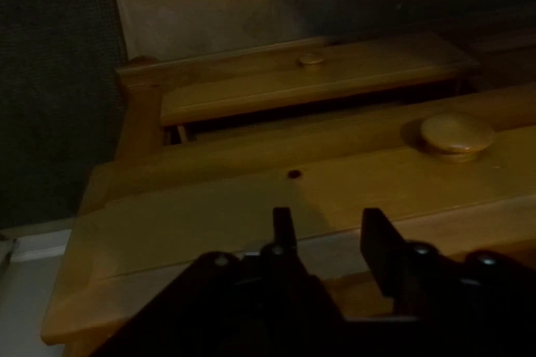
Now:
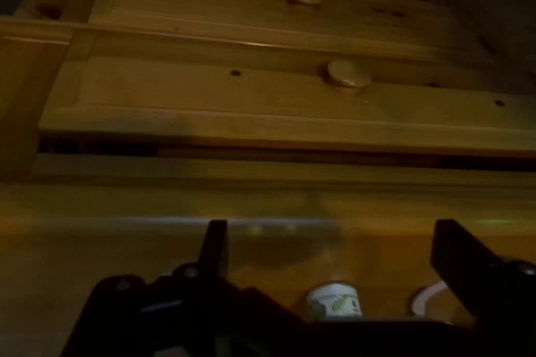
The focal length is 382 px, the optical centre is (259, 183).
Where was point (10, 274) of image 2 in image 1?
out of view
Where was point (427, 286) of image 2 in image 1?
out of view
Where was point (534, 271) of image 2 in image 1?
on the gripper
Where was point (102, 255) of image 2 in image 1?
out of view
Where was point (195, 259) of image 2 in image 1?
on the gripper
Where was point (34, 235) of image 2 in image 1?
out of view
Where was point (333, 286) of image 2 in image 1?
out of view
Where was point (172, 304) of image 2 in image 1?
on the gripper
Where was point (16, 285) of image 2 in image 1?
out of view
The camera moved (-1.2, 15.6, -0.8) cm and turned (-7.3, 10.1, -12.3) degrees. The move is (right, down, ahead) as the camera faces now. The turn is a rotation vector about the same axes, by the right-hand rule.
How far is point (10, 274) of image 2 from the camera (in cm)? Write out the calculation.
Match in image 1: out of view, so can't triangulate
Depth ~ 23.4 cm
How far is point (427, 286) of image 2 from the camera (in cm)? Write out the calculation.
Match in image 1: out of view, so can't triangulate
Depth ~ 32.3 cm
